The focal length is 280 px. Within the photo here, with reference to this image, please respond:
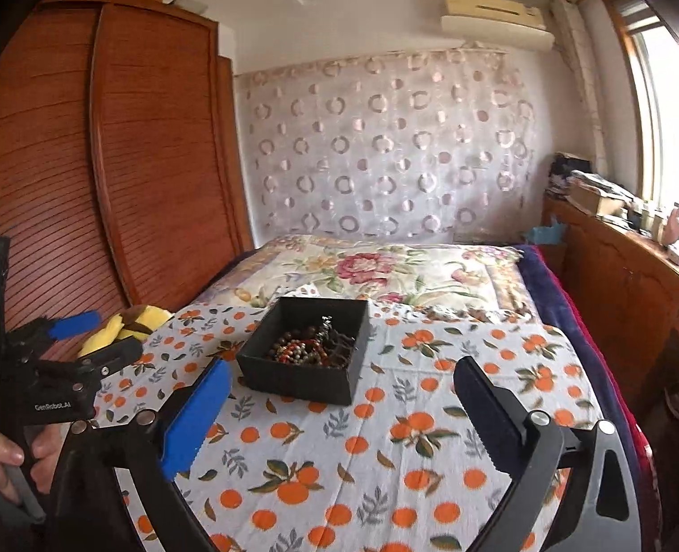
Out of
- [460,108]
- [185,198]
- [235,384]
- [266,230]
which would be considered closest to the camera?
[235,384]

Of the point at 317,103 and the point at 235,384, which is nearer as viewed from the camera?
the point at 235,384

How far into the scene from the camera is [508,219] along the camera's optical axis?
181.5 centimetres

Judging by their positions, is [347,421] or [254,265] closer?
[347,421]

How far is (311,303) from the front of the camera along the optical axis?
1.218 ft

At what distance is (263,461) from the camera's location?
0.692 ft

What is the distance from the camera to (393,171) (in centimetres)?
195.9

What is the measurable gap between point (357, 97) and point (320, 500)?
222.1cm

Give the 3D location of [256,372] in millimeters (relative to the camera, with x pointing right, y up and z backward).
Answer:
(-91, -105, -278)

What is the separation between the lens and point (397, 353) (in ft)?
1.10

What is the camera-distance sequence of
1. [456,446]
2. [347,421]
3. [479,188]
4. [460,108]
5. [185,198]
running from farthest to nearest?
[479,188], [460,108], [185,198], [347,421], [456,446]

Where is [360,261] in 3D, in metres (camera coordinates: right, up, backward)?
(0.100, 0.066, -1.289)

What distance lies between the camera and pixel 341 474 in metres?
0.20

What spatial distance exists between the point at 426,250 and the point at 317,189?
1195 mm

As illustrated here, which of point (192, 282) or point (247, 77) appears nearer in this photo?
point (192, 282)

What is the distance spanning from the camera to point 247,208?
2.38m

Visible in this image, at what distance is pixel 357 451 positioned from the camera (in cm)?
21.7

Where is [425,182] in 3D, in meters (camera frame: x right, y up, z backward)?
(0.649, 0.708, -1.930)

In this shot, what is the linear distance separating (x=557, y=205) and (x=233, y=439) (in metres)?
2.17

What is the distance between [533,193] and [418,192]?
0.95 m

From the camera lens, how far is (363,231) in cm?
222.9

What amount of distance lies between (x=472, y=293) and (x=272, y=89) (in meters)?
2.15

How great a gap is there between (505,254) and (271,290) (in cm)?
112.3
